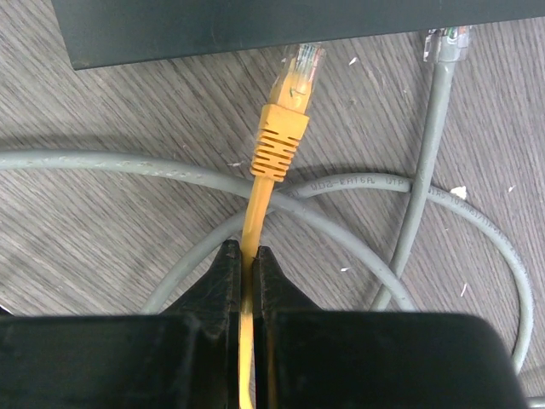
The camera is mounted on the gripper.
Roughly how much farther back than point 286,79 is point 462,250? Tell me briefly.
Depth difference is 8.1 centimetres.
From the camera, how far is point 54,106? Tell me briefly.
Estimated at 11.7 centimetres.
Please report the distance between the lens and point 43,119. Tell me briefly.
It's roughly 11.8 centimetres from the lens.
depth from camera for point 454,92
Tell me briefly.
The depth is 14.7 centimetres.
